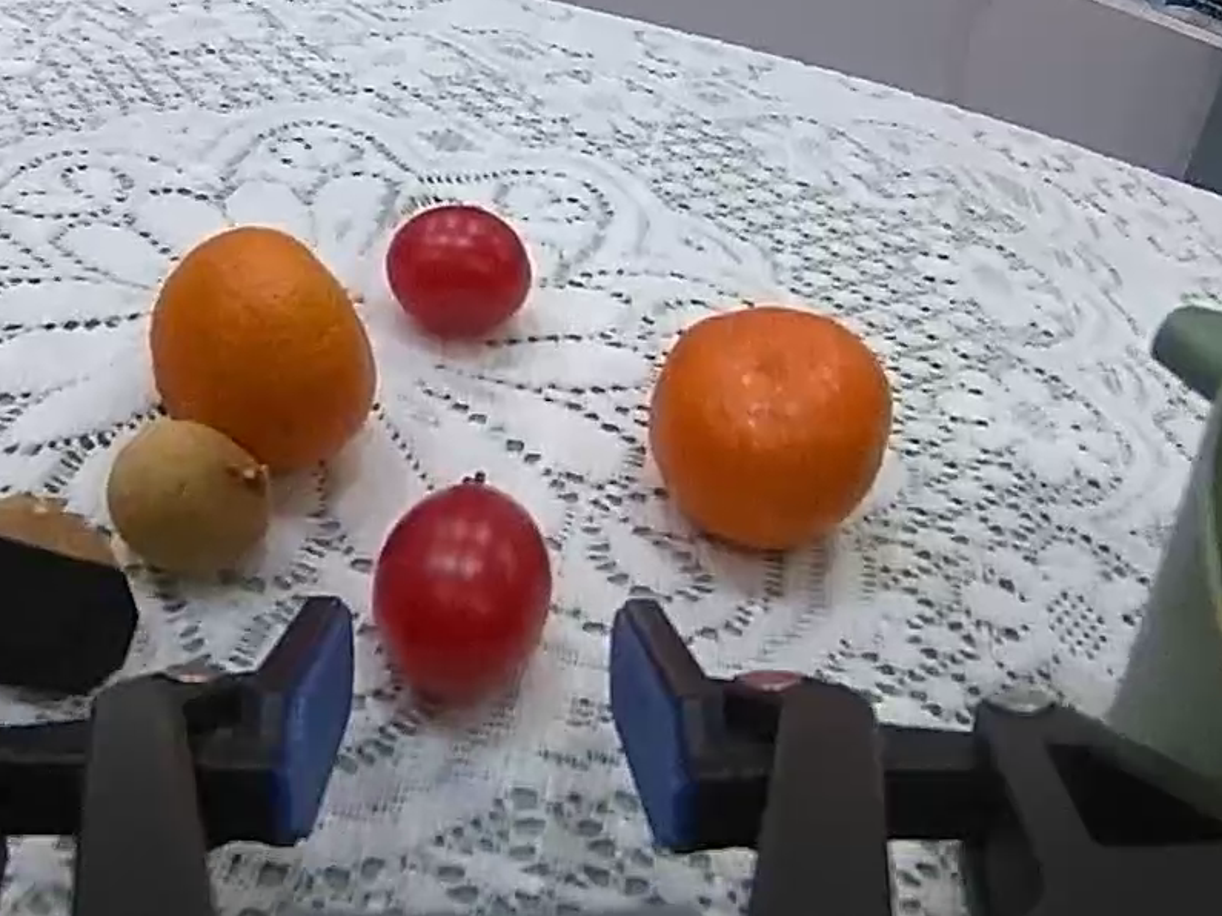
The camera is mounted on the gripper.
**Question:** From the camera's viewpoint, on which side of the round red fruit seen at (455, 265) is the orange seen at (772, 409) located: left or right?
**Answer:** Right.

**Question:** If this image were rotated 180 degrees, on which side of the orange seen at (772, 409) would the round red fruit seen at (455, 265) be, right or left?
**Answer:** Right.

